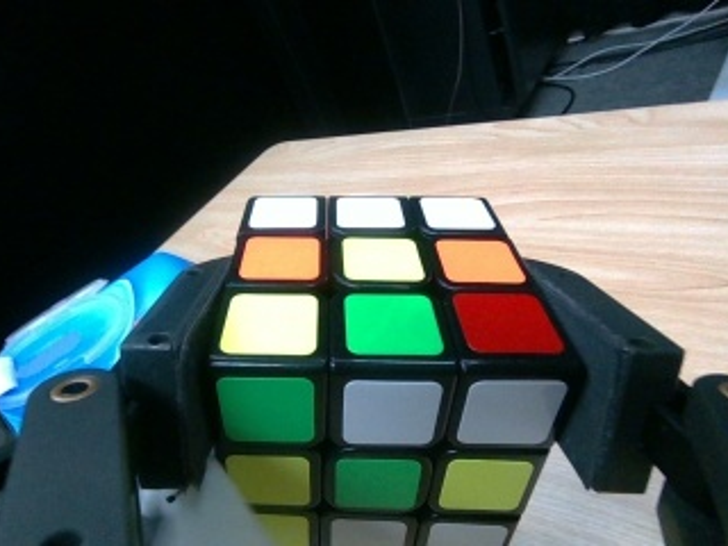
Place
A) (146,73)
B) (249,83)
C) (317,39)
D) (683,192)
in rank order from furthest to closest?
(317,39)
(249,83)
(146,73)
(683,192)

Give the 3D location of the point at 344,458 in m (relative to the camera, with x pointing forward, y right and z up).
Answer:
(0.082, -0.003, -0.031)

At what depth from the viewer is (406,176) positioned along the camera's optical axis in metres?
0.463

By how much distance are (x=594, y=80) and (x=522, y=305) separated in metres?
1.999

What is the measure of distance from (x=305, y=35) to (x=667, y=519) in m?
1.585

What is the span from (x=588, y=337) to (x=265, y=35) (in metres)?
1.480

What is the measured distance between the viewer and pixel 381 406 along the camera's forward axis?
0.252ft

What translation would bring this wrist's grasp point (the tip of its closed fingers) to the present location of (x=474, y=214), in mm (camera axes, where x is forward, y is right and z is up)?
(3, 25, 22)

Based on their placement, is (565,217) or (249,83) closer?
(565,217)

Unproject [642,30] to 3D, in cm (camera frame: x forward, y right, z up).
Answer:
(191.0, 102.7, 89.9)

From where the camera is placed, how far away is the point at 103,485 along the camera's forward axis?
0.047 m

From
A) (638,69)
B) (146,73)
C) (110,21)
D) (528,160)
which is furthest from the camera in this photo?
(638,69)

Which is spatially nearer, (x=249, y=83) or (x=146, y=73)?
(x=146, y=73)

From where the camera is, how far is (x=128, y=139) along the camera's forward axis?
1001 millimetres

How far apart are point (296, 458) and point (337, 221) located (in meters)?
0.048

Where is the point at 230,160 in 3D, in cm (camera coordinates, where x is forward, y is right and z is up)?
(124.9, -34.4, 29.1)

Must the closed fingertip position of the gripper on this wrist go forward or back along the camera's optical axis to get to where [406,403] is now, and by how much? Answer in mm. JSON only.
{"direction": "back", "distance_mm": 36}

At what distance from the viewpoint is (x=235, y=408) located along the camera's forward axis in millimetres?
75

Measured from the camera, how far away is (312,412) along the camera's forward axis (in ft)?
0.251

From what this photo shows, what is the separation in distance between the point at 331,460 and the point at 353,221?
0.048 m

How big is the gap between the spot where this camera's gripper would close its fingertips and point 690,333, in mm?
203

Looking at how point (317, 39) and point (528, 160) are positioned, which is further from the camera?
point (317, 39)

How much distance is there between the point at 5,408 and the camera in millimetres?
275

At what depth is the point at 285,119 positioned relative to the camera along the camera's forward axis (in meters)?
1.438

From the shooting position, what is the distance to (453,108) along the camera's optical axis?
5.272 feet

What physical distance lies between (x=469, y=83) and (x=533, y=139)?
1239 millimetres

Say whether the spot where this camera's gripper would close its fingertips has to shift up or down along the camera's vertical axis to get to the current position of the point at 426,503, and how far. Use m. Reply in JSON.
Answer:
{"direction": "down", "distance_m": 0.033}
